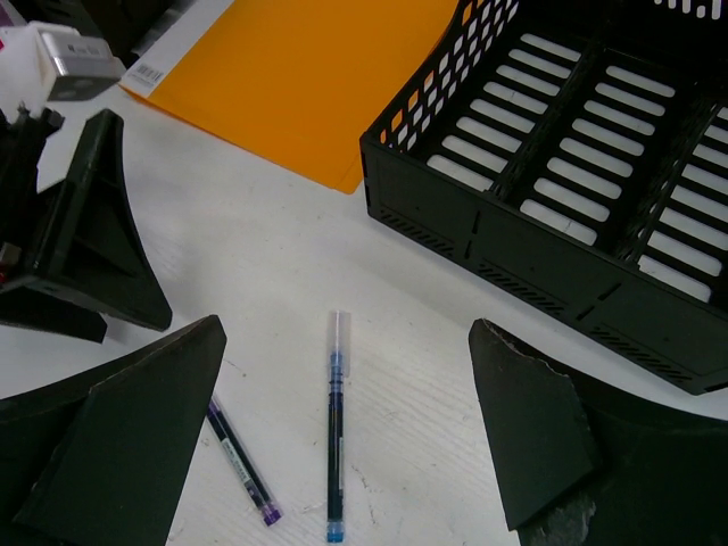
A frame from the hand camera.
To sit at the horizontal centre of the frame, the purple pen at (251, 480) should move right.
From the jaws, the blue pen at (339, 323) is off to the left as seen in the photo.
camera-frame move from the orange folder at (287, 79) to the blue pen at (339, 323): 5.3 cm right, 21.5 cm down and 9.3 cm back
